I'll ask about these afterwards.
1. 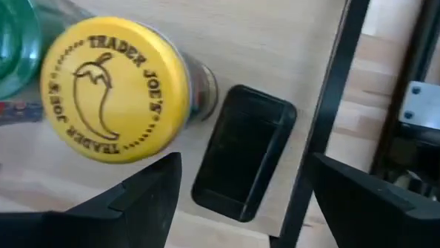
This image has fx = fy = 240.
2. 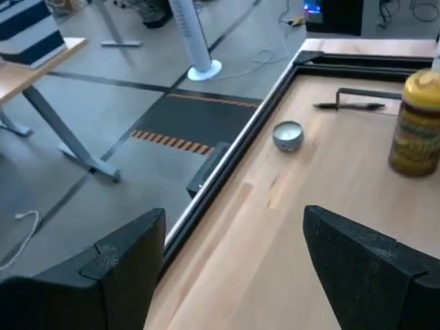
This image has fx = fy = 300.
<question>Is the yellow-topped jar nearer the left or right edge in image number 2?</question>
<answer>Right.</answer>
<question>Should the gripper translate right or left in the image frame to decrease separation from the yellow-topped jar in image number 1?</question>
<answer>Left.</answer>
